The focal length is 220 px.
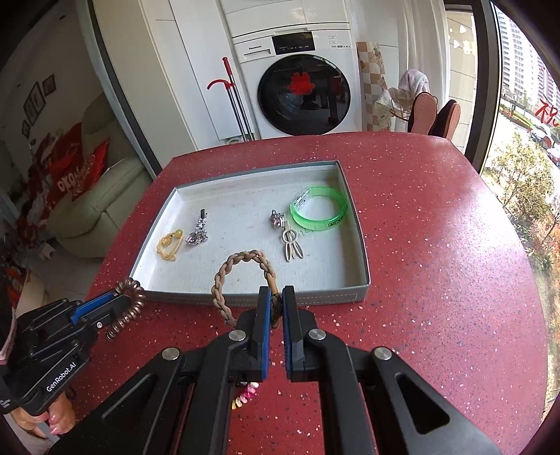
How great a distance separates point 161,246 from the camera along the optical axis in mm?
309

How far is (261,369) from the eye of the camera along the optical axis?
0.202 ft

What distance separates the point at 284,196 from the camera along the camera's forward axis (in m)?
0.322

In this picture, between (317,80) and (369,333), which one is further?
(317,80)

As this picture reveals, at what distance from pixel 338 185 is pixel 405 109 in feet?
2.498

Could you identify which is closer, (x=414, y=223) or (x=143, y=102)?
(x=414, y=223)

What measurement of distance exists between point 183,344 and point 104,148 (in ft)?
4.942

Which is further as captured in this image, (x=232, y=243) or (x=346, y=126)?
(x=346, y=126)

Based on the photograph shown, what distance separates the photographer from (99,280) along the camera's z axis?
308 mm

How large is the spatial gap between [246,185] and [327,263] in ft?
0.632

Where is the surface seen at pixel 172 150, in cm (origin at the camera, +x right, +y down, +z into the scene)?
(-52.2, -45.6, 95.6)

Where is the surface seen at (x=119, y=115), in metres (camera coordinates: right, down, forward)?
(-0.804, -0.643, 0.764)

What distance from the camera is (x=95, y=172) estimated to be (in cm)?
97.6

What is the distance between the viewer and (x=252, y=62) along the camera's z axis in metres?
0.807

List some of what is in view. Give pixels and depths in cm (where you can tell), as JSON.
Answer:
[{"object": "green wristband", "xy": [320, 210], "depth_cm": 28.6}, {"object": "red speckled table", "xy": [438, 280], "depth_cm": 18.9}, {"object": "tray", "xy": [364, 280]}, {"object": "yellow cord bracelet", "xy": [170, 243]}, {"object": "silver clip", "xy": [198, 231], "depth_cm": 30.2}, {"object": "silver keyring charm", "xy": [287, 235]}]

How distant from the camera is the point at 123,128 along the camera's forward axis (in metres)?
0.828

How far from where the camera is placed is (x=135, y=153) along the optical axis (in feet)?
3.325

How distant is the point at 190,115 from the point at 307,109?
0.611 metres
